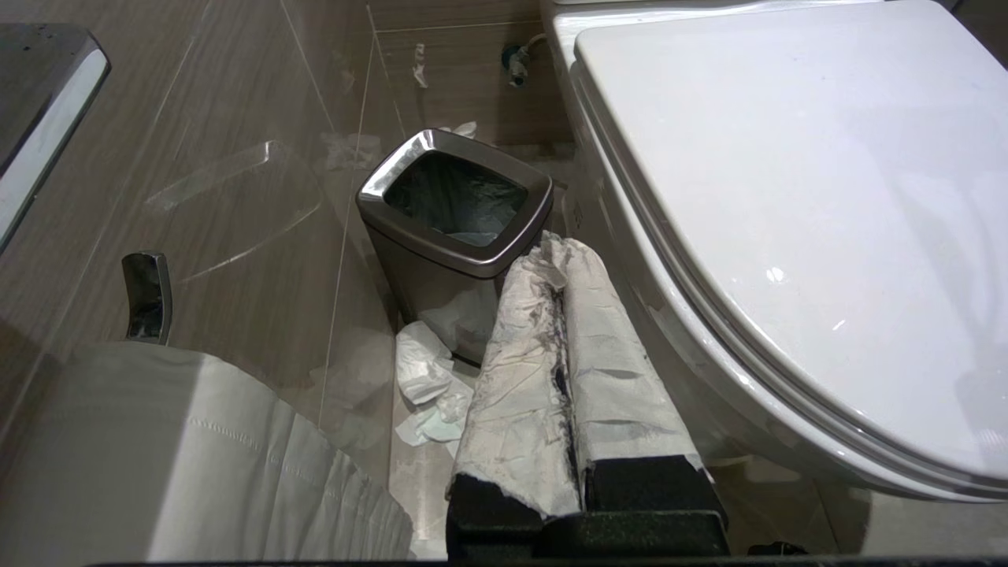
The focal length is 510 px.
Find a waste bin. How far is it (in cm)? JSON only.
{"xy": [453, 199], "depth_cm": 77.2}
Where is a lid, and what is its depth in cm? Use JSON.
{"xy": [803, 124], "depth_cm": 46.8}
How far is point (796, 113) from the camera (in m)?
0.477
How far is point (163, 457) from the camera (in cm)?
16.2
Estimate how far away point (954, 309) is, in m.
0.360
